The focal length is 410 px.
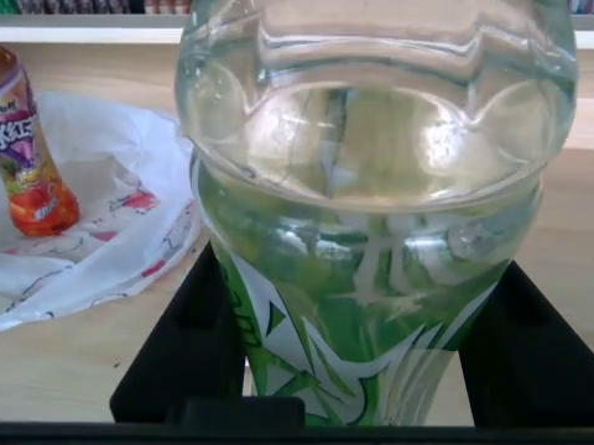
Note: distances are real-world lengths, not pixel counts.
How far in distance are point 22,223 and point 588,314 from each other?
1.855 ft

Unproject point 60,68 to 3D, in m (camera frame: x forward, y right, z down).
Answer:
(0.700, -0.399, -0.260)

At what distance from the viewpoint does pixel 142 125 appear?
551 millimetres

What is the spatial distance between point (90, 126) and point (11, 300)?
0.26m

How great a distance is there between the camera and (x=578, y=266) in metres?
0.38

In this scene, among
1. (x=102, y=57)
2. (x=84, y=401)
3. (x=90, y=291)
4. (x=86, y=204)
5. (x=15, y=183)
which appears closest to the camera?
(x=84, y=401)

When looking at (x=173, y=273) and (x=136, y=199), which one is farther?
(x=136, y=199)

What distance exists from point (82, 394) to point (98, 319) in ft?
0.23

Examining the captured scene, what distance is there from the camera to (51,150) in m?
0.52

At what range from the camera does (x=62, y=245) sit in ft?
1.48

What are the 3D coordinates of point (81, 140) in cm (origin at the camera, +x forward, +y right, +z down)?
(54.1, -28.1, -10.7)

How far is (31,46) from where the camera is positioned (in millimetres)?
680

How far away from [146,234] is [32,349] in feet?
0.42

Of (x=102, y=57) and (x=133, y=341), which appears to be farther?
(x=102, y=57)

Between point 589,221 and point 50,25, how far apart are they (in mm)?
726

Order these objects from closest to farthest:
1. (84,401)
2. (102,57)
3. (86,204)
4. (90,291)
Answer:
(84,401) → (90,291) → (86,204) → (102,57)

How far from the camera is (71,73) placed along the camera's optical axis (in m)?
0.70

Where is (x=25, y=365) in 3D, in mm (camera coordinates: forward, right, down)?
(325, -211, 112)

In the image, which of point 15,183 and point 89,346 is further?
point 15,183

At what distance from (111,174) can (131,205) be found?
0.06 m

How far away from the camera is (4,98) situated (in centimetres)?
38.7

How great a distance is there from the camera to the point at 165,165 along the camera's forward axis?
0.52 m

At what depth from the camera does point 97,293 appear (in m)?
0.36
